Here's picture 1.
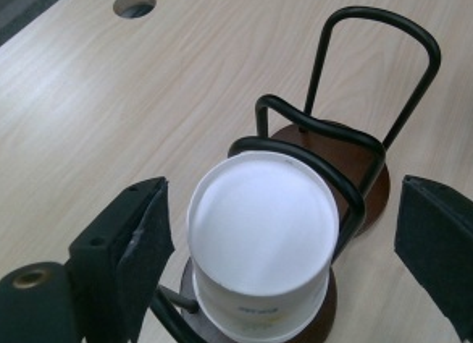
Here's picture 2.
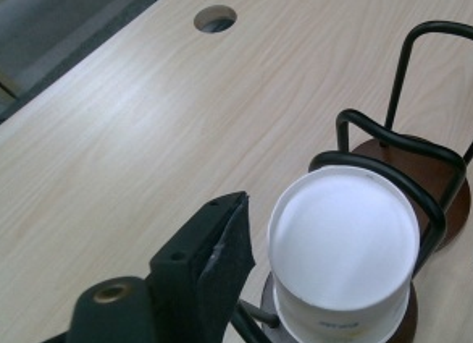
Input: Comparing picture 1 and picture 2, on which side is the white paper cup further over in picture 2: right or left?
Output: right
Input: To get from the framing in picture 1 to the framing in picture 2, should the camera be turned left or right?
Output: left
